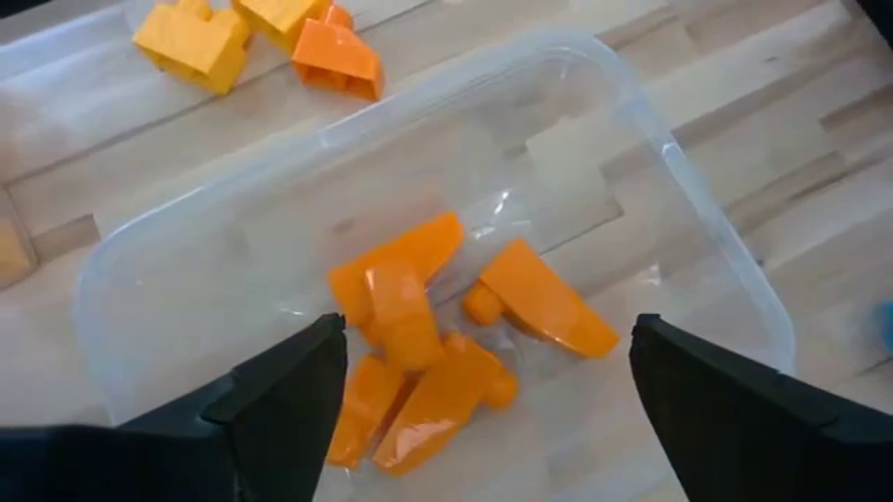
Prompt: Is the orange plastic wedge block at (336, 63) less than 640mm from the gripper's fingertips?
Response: yes

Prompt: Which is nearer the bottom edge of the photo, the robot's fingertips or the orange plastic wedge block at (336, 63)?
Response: the robot's fingertips

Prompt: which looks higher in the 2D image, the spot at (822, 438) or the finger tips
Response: the finger tips

